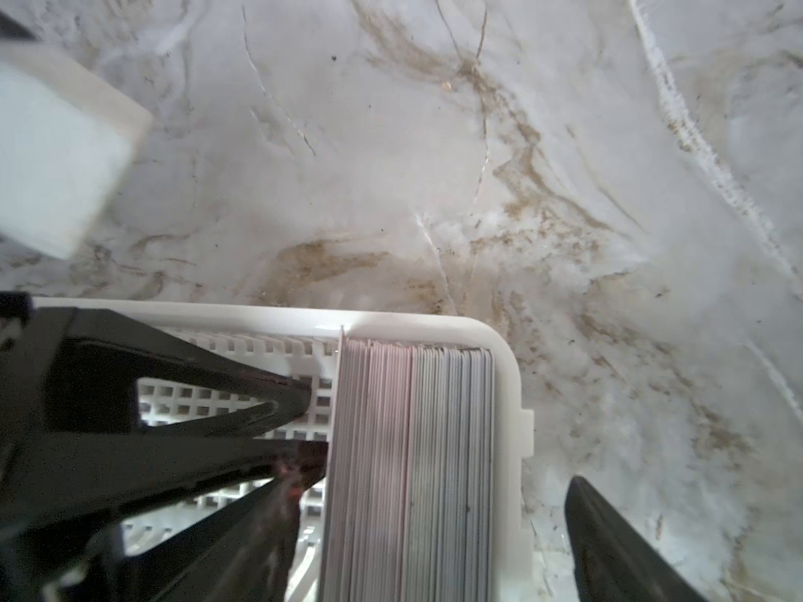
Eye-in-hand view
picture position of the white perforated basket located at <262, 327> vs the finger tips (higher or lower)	Higher.
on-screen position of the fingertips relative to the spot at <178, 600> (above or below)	Above.
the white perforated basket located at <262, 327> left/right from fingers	Left by 6.5 centimetres.
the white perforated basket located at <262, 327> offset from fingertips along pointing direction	4.9 centimetres.
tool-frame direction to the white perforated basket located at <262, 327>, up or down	Up.
